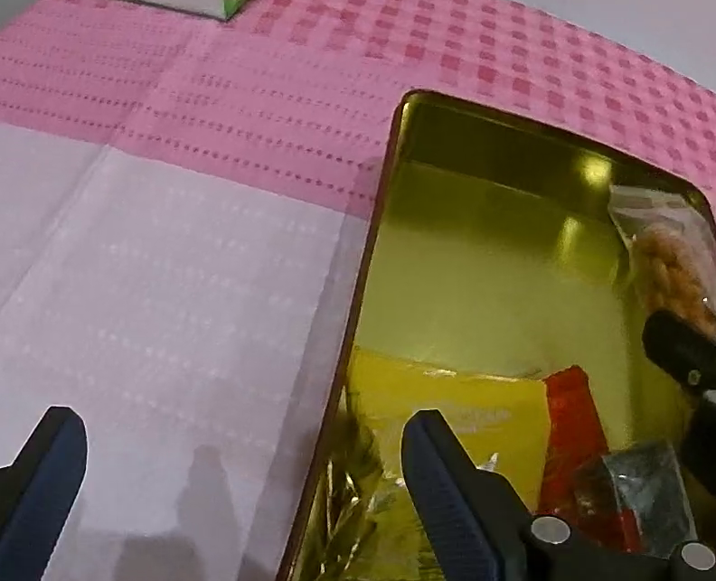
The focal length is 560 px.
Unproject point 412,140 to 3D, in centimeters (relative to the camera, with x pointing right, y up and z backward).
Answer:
(2.9, 7.3, -26.9)

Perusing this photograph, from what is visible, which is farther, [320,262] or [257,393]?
[320,262]

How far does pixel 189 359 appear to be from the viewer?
0.690 ft

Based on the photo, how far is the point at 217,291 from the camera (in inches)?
9.02

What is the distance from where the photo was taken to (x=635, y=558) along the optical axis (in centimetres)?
7.5

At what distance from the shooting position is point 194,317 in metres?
0.221

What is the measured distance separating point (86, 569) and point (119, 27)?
0.329m

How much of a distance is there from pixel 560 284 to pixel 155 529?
0.689 feet

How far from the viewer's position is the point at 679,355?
6.51 inches

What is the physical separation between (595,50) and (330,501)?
16.72 inches

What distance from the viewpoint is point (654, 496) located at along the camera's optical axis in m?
0.170

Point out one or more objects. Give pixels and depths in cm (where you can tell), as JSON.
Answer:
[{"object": "yellow packet", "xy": [456, 407]}, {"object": "red packet", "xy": [572, 425], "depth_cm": 21.3}, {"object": "gold metal tin", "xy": [475, 237], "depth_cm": 26.8}]

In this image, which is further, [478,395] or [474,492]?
[478,395]

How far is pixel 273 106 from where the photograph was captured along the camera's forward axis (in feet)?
0.978

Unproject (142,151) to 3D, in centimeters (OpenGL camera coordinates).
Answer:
(-10.9, 7.2, -26.3)

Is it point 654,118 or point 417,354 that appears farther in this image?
point 654,118

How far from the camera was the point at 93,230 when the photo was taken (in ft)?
0.764

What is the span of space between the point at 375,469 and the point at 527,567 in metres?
0.088
